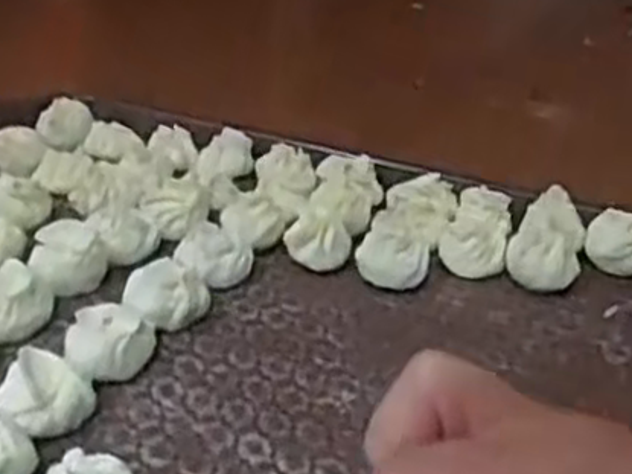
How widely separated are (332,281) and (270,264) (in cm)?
3.0

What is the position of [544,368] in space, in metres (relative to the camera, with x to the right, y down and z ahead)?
(0.095, 0.054, 0.441)

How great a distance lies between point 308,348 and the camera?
1.428ft

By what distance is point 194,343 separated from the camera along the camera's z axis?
0.433 m

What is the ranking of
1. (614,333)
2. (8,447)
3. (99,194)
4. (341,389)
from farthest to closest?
1. (99,194)
2. (614,333)
3. (341,389)
4. (8,447)

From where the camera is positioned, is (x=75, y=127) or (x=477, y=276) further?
(x=75, y=127)

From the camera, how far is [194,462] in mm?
376

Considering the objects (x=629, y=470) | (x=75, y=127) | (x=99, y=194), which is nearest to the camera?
(x=629, y=470)

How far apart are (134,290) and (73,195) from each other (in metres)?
0.103

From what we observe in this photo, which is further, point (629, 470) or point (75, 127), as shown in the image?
point (75, 127)

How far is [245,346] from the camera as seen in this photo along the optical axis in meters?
0.432

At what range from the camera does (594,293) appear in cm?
48.7

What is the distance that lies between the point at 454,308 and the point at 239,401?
113mm

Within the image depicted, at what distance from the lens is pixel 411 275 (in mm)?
472

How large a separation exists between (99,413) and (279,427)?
0.066 m

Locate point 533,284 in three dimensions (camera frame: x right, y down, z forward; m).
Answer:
(0.098, 0.021, 0.474)

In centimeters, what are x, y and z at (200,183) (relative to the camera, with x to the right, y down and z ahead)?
(-5.7, -2.7, 51.8)

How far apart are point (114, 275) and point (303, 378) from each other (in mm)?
115

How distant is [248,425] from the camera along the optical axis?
393 millimetres

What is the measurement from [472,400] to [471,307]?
0.259m

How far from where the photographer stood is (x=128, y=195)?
1.633 ft

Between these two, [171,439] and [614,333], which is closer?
[171,439]

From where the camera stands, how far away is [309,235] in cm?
48.2
